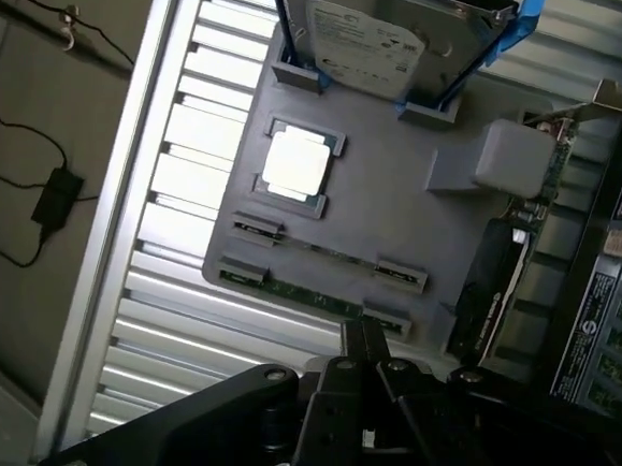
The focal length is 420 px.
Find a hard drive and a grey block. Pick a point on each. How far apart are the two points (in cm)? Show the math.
Hard drive: at (373, 43), depth: about 21.9 cm
Grey block: at (510, 156), depth: about 17.7 cm
Offset in the image plane: about 8.4 cm
Depth offset = 21.9 - 17.7 = 4.2 cm
Straight-line distance = sqrt(offset in the image plane^2 + depth offset^2) = sqrt(8.4^2 + 4.2^2) = 9.4 cm
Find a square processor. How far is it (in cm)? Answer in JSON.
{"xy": [298, 160], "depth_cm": 30.1}
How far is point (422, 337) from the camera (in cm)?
32.0
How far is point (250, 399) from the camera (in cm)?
9.3
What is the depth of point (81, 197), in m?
1.191
